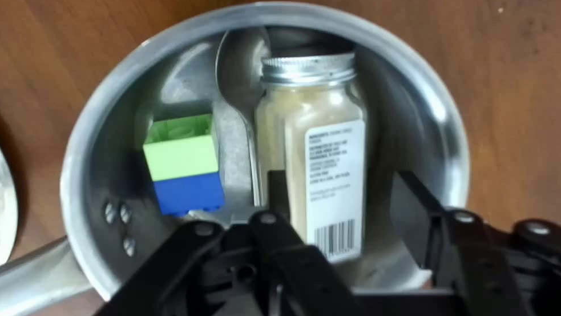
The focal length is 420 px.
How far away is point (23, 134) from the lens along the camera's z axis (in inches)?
8.57

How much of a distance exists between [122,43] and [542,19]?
0.734ft

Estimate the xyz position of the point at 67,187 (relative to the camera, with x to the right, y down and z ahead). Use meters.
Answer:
(-0.078, 0.011, 0.151)

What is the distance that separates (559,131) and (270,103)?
196 mm

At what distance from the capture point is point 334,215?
0.198 metres

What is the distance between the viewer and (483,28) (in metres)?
0.229

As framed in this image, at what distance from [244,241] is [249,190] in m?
0.116

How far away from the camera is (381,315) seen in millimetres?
90

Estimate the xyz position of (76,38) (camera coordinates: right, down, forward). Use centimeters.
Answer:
(-10.0, -5.9, 20.2)

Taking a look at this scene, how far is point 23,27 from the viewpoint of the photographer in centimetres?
19.6

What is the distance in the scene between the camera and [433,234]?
13.4 centimetres

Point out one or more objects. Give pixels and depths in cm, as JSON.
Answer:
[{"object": "spice bottle", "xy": [310, 153], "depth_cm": 18.2}, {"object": "silver pot", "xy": [456, 160], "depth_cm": 16.9}]

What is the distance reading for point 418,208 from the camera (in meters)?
0.143

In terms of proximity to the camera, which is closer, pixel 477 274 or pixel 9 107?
pixel 477 274

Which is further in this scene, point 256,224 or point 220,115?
point 220,115

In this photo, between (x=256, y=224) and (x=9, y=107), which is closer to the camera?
(x=256, y=224)

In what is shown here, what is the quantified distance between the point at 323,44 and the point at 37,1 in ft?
0.444

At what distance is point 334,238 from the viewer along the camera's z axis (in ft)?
0.658
